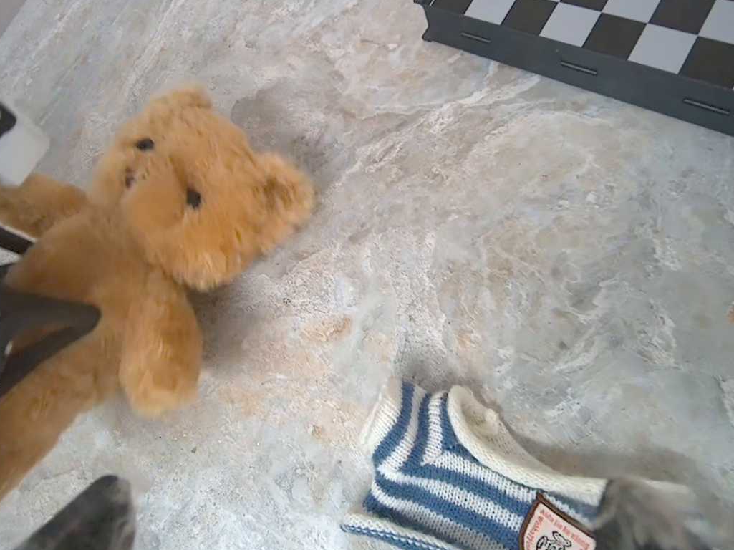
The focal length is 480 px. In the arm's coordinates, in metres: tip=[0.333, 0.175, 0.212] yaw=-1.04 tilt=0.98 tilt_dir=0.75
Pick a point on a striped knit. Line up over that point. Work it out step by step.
Striped knit: pixel (457, 479)
Where the gripper would land: (458, 500)
Error right in the image ≈ 0.001 m
Error up in the image ≈ 0.010 m
Image right, in the arm's axes = (cos(yaw), sin(yaw)) = (cos(-1.04), sin(-1.04)) = (0.506, -0.862)
Image up, in the arm's axes = (-sin(yaw), cos(yaw)) = (0.862, 0.506)
Move = error right × image right + error up × image up = 0.001 × (0.506, -0.862) + 0.010 × (0.862, 0.506) = (0.009, 0.004) m
New position = tip + move = (0.333, 0.175) + (0.009, 0.004) = (0.342, 0.179) m
Distance to move = √(0.009² + 0.004²) = 0.010 m
Lined up before the move (within 0.02 m)? 0.010 < 0.02, so yes
